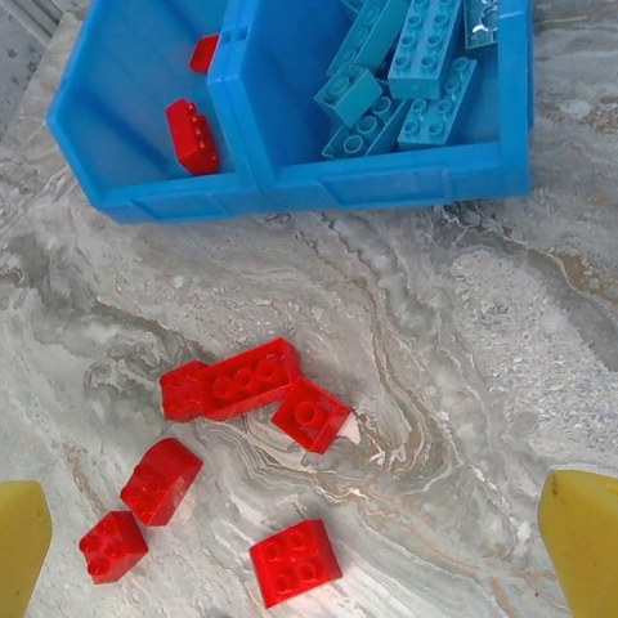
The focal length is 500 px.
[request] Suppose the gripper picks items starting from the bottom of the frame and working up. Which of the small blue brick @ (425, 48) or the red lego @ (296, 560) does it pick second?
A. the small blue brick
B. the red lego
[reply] A
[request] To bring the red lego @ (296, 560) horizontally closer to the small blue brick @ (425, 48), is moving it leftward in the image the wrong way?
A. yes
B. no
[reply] A
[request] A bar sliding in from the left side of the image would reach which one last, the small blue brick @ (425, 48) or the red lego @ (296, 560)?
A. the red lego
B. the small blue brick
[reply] B
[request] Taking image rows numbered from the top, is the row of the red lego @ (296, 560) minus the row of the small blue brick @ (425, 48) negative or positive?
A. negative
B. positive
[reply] B
